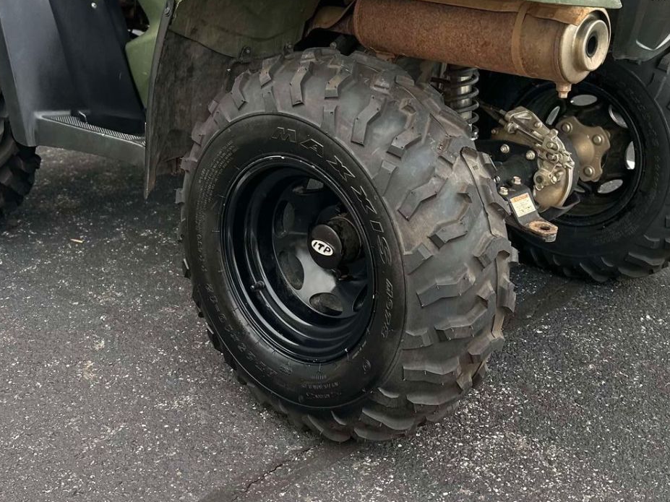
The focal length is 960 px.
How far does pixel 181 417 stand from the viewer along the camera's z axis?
2565 mm

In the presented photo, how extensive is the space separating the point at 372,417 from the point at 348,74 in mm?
804

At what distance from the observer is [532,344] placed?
301 centimetres

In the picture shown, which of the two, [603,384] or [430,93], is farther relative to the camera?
[603,384]

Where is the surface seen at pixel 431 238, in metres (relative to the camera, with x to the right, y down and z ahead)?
(0.21, -0.03, 2.08)

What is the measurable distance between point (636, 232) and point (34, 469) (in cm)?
195

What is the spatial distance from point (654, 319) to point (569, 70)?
55.5 inches

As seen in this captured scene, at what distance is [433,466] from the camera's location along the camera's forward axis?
241cm

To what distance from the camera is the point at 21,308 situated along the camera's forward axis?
310 centimetres

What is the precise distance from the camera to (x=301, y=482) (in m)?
2.34

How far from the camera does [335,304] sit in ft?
8.19

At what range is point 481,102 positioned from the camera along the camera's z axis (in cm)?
300

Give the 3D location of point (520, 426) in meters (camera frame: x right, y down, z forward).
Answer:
(0.49, 0.46, 2.59)

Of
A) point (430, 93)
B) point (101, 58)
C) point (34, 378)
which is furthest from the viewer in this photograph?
point (101, 58)

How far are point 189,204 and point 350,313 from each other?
505 mm

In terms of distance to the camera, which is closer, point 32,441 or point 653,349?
point 32,441

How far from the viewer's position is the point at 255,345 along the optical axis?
249 cm

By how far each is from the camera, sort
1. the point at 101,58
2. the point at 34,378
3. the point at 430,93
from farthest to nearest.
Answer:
1. the point at 101,58
2. the point at 34,378
3. the point at 430,93

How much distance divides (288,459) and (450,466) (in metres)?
0.40

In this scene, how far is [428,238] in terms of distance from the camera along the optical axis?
6.84 feet

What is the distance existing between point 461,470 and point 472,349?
38 cm

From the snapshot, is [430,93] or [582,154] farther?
[582,154]

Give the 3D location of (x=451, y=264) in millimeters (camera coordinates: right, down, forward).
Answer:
(252, 26, 2095)
